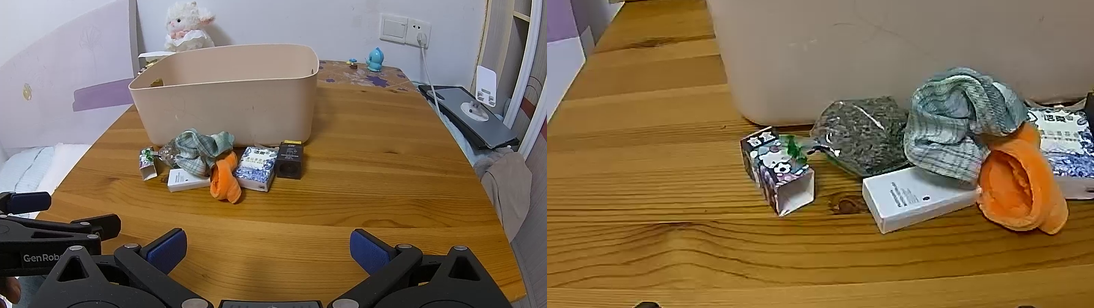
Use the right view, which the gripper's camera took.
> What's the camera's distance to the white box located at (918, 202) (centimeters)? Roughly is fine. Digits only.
31
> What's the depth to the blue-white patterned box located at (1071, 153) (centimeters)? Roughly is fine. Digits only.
32
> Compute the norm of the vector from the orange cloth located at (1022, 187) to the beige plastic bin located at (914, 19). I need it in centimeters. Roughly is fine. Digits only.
12
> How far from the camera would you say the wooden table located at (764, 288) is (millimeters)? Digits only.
290
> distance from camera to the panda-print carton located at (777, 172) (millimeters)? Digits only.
323
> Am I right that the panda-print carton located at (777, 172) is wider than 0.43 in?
yes
